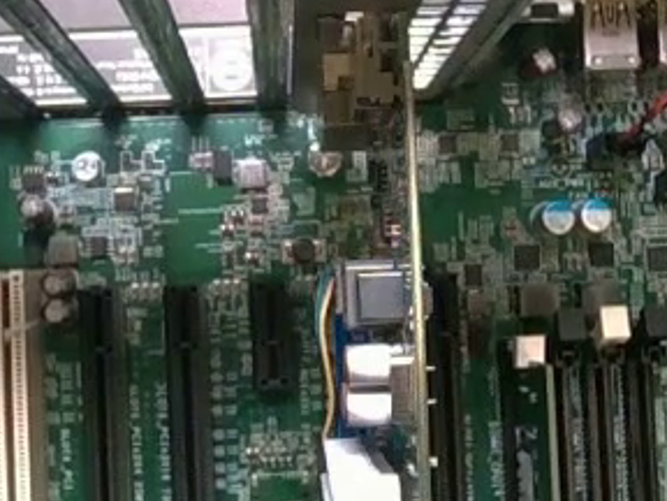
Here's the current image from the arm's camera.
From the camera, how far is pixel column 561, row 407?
~0.225 metres.
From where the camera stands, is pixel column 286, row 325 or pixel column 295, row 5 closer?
Pixel column 295, row 5.
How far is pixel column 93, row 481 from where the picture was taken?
~0.219 metres.
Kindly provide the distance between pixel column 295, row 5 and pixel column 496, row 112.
~0.096 metres.
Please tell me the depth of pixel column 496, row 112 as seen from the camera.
~0.231 metres.
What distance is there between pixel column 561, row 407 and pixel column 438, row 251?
~0.048 metres.
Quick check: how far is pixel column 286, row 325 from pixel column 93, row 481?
~0.060 metres.
